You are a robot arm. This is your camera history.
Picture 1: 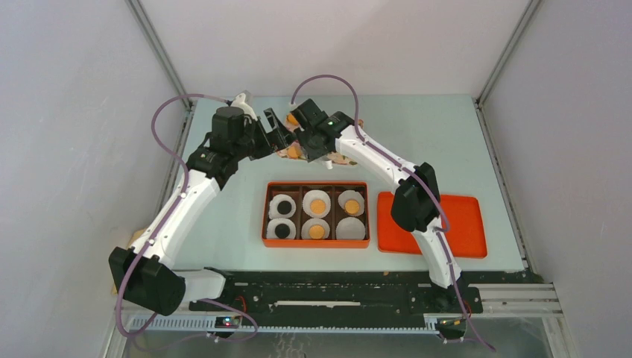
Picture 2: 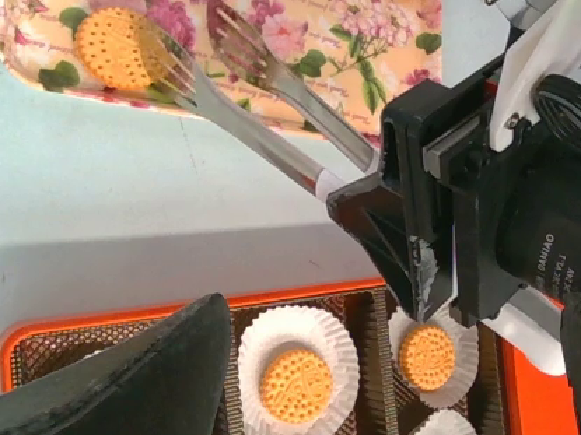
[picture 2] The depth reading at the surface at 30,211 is thirty-six centimetres.
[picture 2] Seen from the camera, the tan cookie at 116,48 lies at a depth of thirty-eight centimetres.
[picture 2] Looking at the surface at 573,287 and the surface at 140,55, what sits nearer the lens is the surface at 573,287.
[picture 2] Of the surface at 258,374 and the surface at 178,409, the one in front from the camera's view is the surface at 178,409.
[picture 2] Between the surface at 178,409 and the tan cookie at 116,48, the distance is thirty centimetres.
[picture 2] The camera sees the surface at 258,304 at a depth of thirty-five centimetres.
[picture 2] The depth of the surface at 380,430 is forty centimetres.
